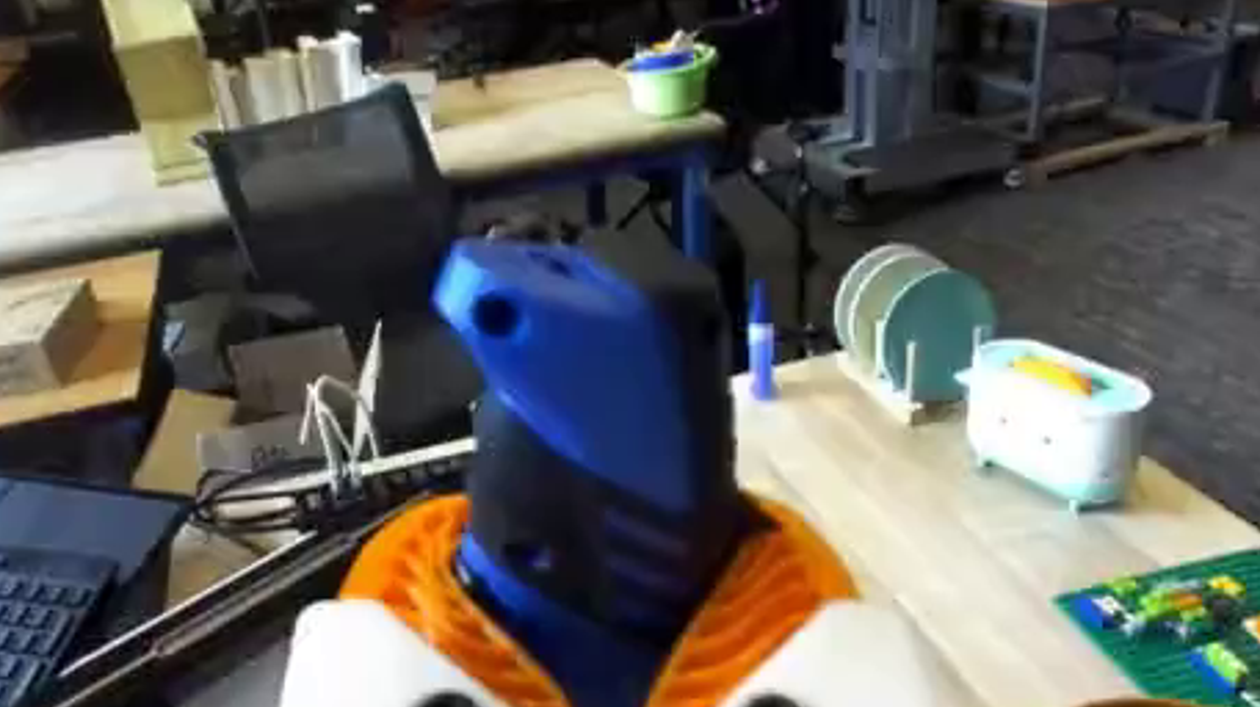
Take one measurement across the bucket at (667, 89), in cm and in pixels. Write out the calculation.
Real size ≈ 16.8 cm
Edges: (631, 95), (706, 75)
Size in pixels = √((706 − 631)² + (95 − 75)²) = 78 px
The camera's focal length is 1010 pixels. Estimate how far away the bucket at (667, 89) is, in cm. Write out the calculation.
Distance from the camera = focal length × real size ÷ size in pixels = 1010 × 16.8 ÷ 78 = 217.5 cm
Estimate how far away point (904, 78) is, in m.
3.912
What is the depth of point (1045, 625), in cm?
68.8
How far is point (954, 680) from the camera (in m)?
0.649
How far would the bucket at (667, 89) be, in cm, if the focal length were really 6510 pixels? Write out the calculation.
Distance from the camera = focal length × real size ÷ size in pixels = 6510 × 16.8 ÷ 78 = 1402.2 cm
